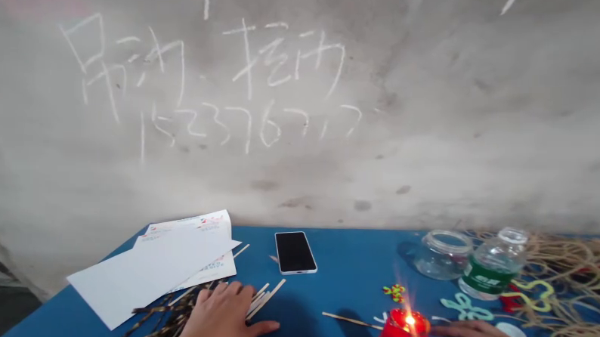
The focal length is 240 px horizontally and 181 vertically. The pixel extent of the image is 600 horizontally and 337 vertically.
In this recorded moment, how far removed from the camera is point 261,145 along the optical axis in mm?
588

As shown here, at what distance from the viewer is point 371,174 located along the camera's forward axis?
0.611m

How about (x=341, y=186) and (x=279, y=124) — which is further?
(x=341, y=186)

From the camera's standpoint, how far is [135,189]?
67.1 centimetres

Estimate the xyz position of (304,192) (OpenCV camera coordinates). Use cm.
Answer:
(1.1, 8.8, 64.3)

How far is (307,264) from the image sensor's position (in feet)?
1.589

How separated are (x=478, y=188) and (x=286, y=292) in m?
0.576

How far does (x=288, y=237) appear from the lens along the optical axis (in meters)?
0.587

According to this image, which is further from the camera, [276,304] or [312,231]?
[312,231]

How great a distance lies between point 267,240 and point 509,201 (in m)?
0.644

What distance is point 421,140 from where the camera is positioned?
578 millimetres

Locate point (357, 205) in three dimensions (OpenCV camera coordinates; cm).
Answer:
(15.8, 13.6, 65.3)

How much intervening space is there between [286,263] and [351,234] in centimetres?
21.6

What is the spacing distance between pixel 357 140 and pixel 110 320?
25.36 inches

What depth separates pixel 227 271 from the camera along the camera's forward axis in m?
0.430

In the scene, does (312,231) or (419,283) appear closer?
(419,283)

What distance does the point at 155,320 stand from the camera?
13.14 inches

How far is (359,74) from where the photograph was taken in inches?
20.43

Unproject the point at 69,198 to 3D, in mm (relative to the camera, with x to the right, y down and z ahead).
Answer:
(-722, 121, 687)

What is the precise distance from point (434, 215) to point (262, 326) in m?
0.563

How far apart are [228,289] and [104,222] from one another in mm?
678
